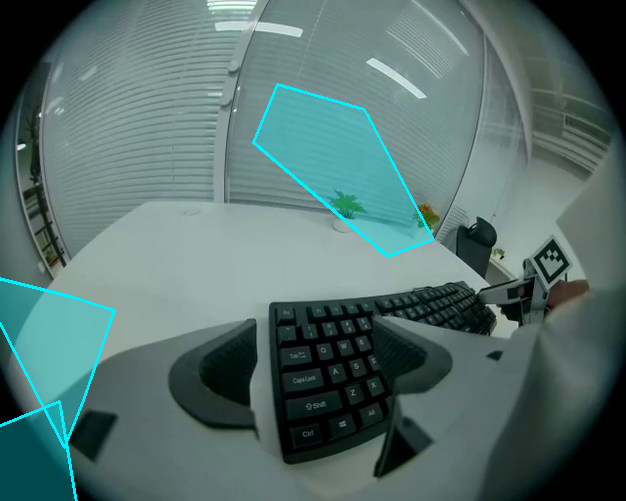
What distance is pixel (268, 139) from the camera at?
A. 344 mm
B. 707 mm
A. 344 mm
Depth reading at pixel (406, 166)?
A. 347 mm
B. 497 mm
B. 497 mm
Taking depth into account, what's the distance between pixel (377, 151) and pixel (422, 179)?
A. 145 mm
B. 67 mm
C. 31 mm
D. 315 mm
D. 315 mm
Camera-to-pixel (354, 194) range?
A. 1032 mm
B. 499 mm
B. 499 mm
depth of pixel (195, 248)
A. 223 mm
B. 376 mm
A. 223 mm
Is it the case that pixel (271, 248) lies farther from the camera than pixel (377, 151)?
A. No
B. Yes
A. No
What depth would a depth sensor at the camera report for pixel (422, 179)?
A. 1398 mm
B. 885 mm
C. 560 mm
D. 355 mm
C. 560 mm
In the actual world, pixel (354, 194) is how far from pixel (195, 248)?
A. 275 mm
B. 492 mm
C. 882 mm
B. 492 mm
